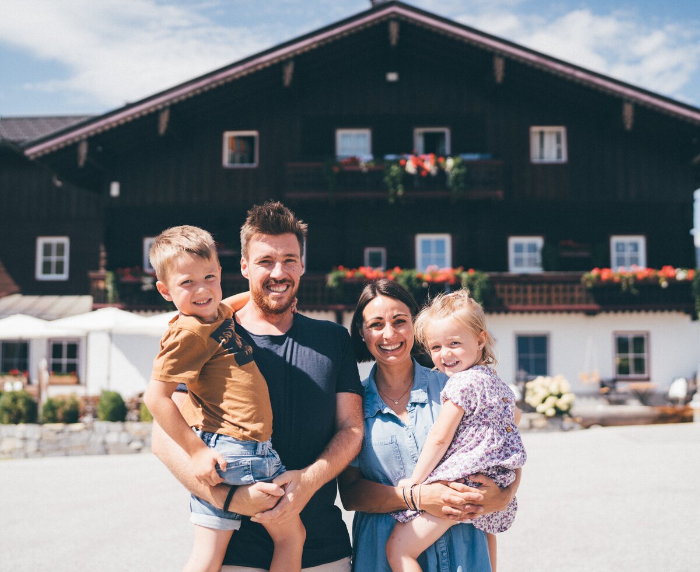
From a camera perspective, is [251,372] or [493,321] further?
[493,321]

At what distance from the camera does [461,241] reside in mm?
20719

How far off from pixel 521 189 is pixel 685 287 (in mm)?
6005

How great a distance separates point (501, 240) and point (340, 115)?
22.9 feet

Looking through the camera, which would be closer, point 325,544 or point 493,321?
point 325,544

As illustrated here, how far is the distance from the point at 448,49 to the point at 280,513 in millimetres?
20081

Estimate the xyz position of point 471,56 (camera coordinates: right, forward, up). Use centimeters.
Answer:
(405, 2036, 763)

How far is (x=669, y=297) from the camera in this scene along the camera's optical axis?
766 inches

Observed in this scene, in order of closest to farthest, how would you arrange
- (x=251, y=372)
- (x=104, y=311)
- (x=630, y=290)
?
(x=251, y=372)
(x=104, y=311)
(x=630, y=290)

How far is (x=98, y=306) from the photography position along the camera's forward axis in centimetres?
1991

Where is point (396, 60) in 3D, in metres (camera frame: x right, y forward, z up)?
(1.60, 20.86, 7.69)

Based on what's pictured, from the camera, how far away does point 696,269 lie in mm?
19516

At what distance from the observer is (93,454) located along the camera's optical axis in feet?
47.3

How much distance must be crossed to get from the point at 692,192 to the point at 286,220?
21560mm

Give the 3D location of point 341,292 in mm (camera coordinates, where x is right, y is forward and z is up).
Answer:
(-265, 19188, -192)

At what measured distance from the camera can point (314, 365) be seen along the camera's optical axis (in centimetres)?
294

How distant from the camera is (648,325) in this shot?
65.6ft

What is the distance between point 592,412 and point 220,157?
1409cm

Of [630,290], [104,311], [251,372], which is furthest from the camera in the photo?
[630,290]

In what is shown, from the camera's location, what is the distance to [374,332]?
3.10 meters

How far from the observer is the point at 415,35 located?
65.8ft

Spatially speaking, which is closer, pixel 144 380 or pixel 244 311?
pixel 244 311

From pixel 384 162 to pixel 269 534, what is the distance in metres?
17.5
